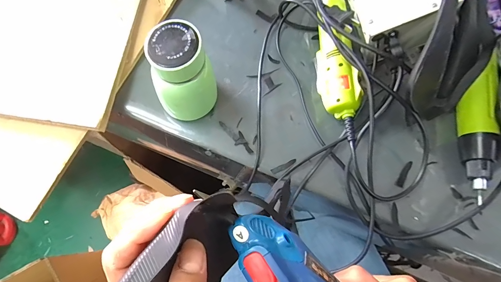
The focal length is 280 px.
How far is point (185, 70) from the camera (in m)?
0.314
